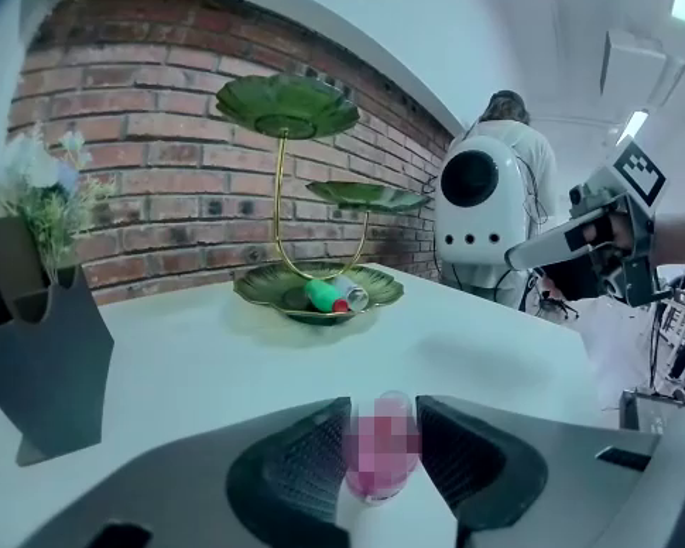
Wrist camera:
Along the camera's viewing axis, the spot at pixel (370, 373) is 19.3 cm out.
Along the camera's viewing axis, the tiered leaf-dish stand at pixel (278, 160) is 25.0 cm out.
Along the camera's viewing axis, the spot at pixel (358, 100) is 63.3 cm out.
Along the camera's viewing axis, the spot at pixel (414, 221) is 100.7 cm out.
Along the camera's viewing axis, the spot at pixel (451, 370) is 19.3 cm out.
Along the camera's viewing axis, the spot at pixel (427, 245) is 114.5 cm out.
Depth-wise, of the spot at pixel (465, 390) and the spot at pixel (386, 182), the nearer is the spot at pixel (465, 390).
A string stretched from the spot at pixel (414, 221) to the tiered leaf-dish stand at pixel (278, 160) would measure 88.0 cm.
